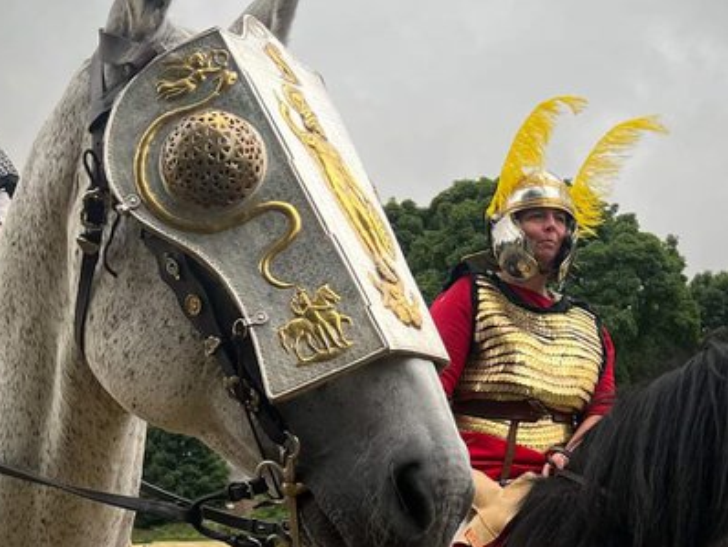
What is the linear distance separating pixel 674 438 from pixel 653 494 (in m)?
0.25

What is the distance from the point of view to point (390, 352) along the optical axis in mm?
1578

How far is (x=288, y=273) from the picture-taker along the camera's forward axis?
1.72 metres

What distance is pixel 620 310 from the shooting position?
86.4ft

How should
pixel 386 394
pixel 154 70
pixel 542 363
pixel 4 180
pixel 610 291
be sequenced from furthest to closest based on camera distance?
pixel 610 291, pixel 542 363, pixel 4 180, pixel 154 70, pixel 386 394

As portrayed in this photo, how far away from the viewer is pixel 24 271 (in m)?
2.12

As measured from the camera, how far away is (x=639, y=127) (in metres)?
5.65

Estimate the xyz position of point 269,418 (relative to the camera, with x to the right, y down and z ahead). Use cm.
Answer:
(-16, 25, 167)

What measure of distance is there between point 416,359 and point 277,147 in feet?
1.57

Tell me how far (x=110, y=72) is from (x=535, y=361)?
3.16 metres

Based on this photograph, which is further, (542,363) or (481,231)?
(481,231)

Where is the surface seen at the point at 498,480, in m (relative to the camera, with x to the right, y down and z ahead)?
(0.64, 0.98, 4.59)

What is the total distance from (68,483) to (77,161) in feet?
2.19

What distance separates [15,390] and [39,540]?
0.32 meters

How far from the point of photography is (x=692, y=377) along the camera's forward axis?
13.0ft

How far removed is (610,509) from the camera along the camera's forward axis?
389 centimetres

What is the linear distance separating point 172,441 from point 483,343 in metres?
18.3

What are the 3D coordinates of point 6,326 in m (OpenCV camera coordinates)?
(-0.78, 0.12, 2.15)

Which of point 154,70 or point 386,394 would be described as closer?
point 386,394

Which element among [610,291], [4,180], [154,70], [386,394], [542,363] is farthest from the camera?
[610,291]

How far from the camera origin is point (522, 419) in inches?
186

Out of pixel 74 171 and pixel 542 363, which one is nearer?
pixel 74 171

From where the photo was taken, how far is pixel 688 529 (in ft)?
12.0
